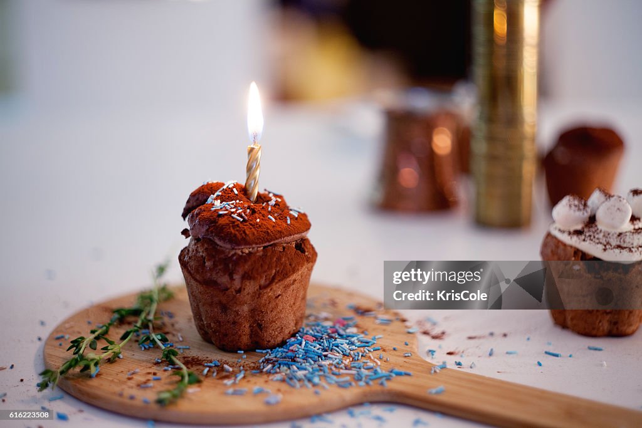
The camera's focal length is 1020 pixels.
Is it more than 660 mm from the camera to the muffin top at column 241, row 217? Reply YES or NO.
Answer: NO
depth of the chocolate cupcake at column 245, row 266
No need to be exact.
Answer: 460 mm
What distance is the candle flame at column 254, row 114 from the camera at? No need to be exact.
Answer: 489 mm
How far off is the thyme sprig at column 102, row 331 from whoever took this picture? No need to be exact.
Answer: 479 mm
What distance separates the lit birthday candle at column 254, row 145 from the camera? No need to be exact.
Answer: 477 mm
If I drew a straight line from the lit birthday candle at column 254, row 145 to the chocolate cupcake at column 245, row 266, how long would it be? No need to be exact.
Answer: 58 mm
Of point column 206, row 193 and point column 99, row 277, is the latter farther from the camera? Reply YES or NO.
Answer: YES
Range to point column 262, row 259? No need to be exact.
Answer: 465 mm
